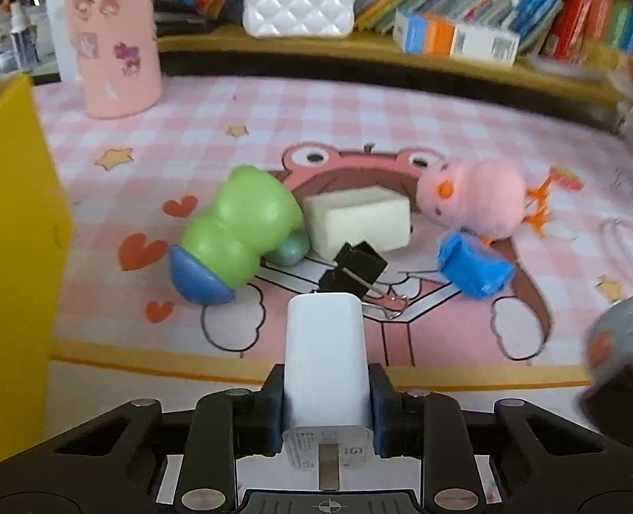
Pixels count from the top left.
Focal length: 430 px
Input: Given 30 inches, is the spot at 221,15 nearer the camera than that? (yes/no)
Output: yes
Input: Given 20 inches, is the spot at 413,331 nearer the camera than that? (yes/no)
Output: yes
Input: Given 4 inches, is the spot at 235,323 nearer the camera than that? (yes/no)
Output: no
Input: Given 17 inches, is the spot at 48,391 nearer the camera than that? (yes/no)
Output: yes
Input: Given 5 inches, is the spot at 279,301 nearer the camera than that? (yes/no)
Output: no
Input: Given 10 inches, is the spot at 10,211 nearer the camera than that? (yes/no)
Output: yes
